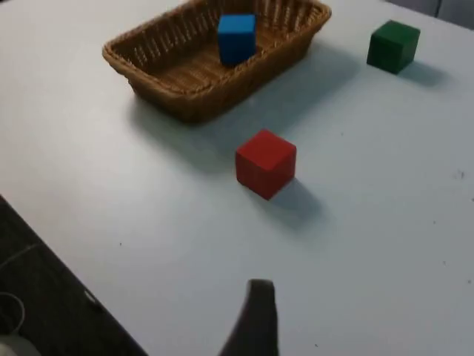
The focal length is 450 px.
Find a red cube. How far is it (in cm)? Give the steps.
Pixel: (265, 163)
Opposite edges: (248, 188), (281, 138)
Span in pixels = sqrt((281 - 248)**2 + (188 - 138)**2) = 60 px
Physical span ~ 6.9 cm
Depth = focal length * physical span / span in pixels = 450 * 6.9 / 60 = 51.8 cm
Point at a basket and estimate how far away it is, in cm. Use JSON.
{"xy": [214, 55], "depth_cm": 70.4}
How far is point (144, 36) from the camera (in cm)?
66.3
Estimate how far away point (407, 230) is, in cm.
48.2
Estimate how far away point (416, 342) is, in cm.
40.3
